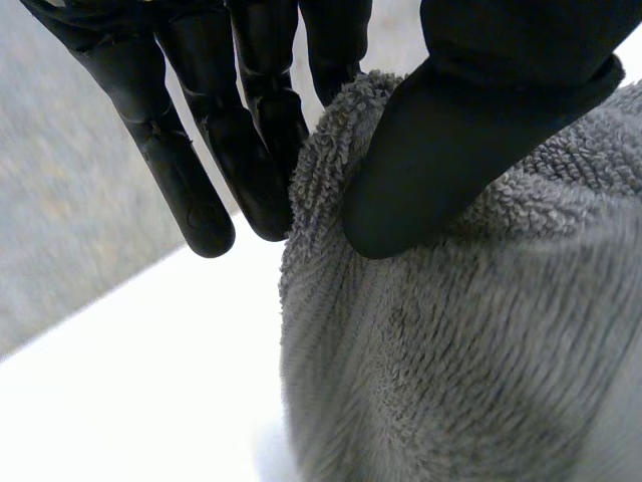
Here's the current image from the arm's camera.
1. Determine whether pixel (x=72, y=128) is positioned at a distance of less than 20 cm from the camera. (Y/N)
N
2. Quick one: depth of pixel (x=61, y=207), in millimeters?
~565 mm
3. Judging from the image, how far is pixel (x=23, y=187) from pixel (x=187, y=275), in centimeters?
~25.5 cm
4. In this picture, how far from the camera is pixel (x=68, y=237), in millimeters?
~578 mm
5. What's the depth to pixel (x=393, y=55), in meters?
~0.741 m
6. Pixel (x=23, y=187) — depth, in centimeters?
~54.0 cm
